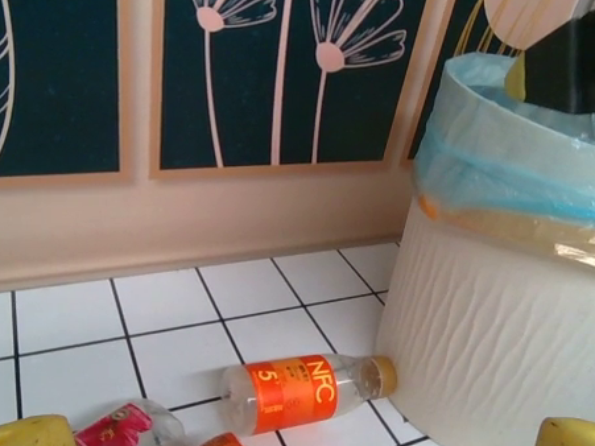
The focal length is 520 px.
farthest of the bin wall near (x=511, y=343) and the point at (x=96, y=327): The point at (x=96, y=327)
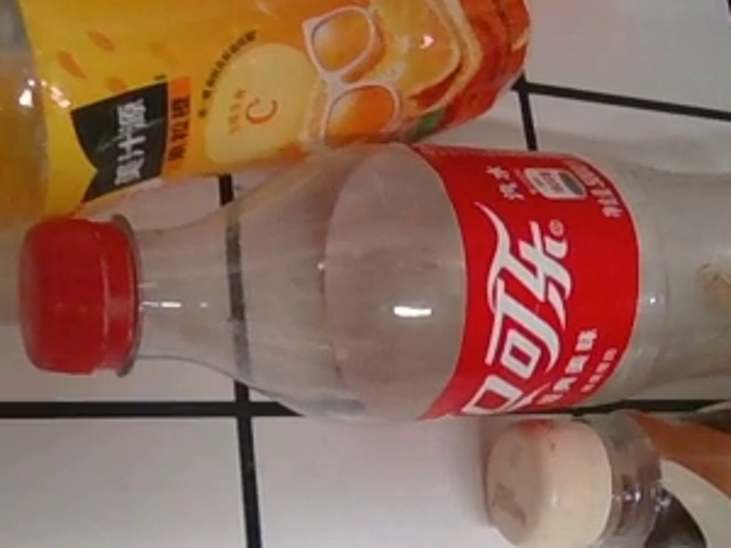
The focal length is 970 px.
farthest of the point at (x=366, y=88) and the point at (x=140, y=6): The point at (x=366, y=88)
